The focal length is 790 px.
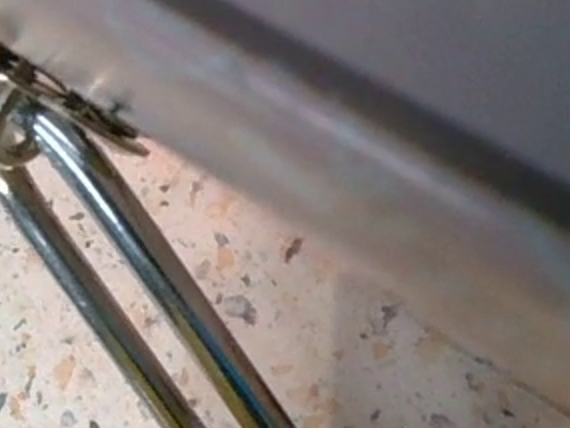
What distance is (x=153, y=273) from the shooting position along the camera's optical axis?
7.8 centimetres

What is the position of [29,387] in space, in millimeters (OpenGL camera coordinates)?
(-40, -27, -126)

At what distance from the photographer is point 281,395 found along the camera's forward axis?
113 millimetres

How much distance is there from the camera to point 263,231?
12.2 cm

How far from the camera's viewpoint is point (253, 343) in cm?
11.7

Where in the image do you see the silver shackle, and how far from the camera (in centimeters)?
(169, 277), 7.9 centimeters

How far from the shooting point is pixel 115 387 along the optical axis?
4.78 inches

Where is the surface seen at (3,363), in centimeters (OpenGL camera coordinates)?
(-4.5, -2.4, -12.9)

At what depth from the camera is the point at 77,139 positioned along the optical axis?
0.08 m

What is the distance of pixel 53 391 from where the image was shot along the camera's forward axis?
124 millimetres

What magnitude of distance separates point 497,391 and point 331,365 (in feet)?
0.08

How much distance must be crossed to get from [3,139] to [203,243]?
1.99 inches

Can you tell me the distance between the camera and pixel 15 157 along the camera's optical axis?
79mm
